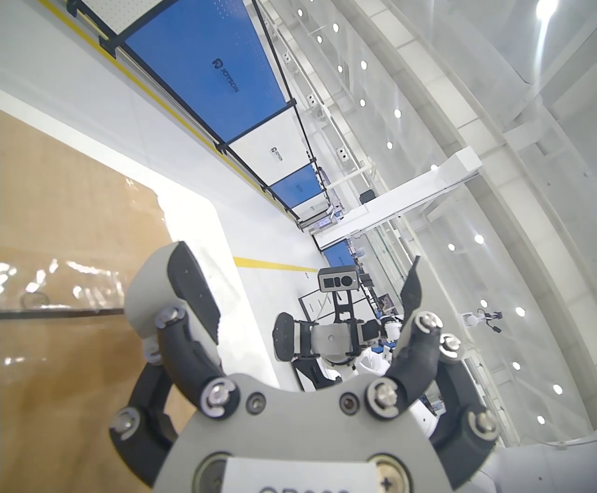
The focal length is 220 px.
camera depth of point [338, 92] (centimeters): 605
more distant: point [275, 225] or point [352, 355]: point [275, 225]
range point [275, 225] to point [210, 344] (centimeters): 372
distance point [217, 177] to point [352, 355] (centimeters): 252
depth of point [210, 344] (centimeters): 9
